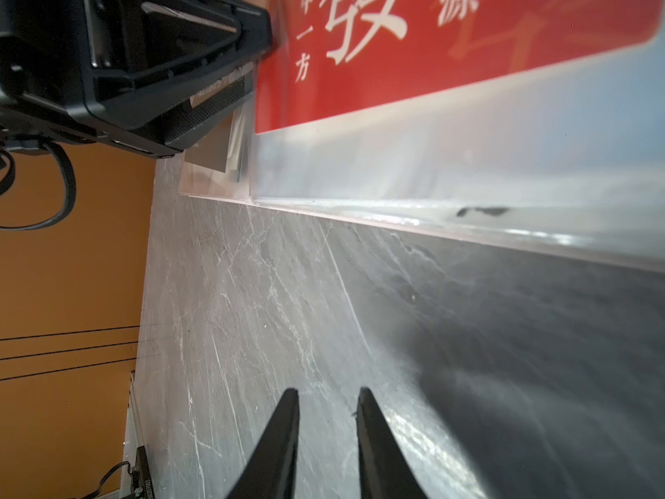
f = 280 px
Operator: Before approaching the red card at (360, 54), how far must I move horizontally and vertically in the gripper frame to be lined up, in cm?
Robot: 1.2 cm to the right, 10.0 cm up
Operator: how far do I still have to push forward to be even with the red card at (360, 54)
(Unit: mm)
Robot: About 63 mm
